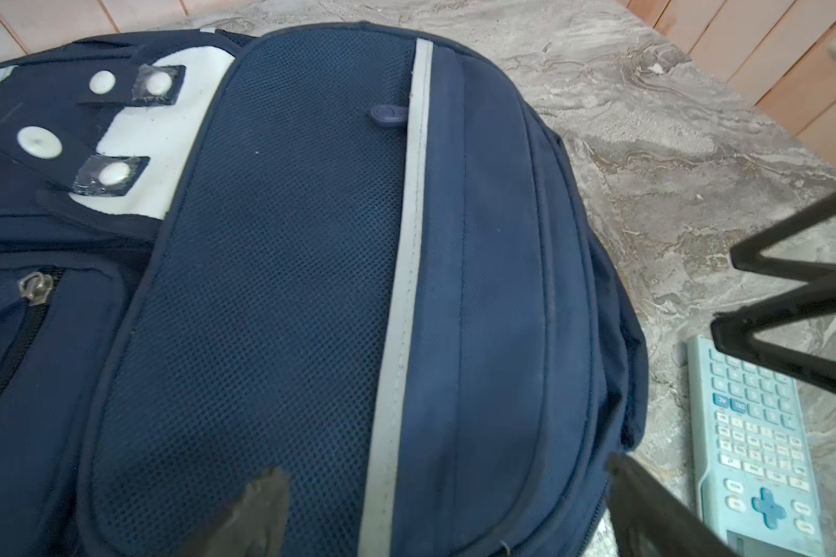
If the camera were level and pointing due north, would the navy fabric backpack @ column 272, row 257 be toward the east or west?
West.
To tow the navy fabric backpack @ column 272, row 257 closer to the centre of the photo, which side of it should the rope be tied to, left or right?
Right.
